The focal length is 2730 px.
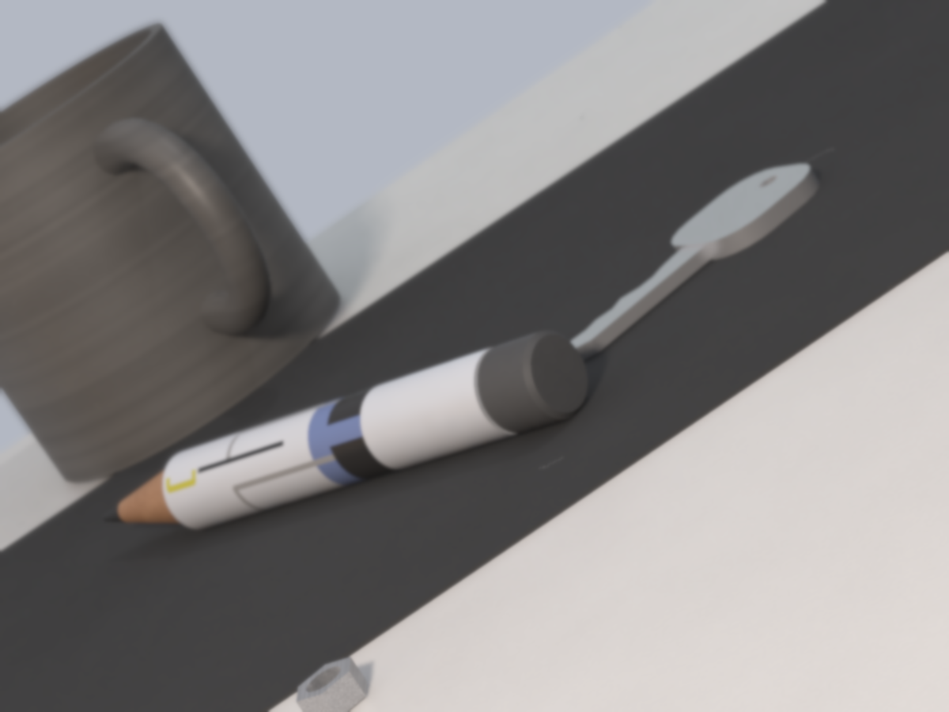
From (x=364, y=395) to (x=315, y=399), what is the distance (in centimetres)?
8.7

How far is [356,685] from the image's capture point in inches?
16.35

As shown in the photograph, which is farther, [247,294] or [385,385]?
[247,294]

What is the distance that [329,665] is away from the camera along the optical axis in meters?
0.422

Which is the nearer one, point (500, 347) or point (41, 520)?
point (500, 347)

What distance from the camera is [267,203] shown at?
0.645 meters

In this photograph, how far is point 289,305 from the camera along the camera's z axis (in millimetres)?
636

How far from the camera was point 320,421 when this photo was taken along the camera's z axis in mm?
508

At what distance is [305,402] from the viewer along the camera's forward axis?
592mm

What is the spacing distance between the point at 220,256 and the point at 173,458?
6.4 cm

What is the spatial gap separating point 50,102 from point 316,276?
3.45 inches

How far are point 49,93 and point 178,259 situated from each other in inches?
3.35

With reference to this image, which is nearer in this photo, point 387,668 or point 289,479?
point 387,668

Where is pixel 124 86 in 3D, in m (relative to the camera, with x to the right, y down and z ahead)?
(-0.079, -0.061, 0.617)

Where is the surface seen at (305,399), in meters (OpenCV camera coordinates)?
(-0.037, 0.009, 0.594)

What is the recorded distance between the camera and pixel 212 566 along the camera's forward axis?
20.56 inches

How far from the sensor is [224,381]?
0.625m
